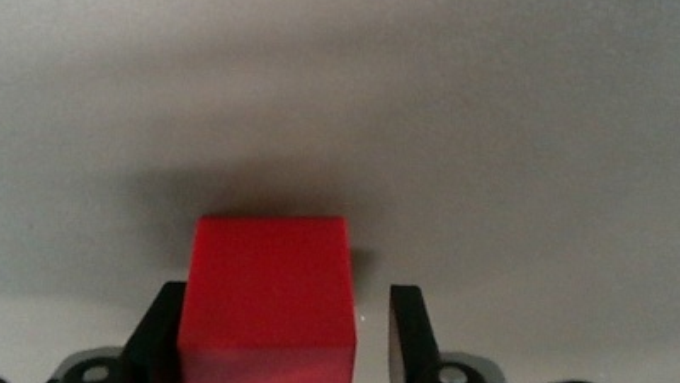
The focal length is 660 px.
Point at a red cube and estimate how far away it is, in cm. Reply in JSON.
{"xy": [269, 320], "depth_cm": 12.8}
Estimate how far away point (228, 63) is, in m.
0.129
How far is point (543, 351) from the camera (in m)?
0.183
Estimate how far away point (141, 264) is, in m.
0.158
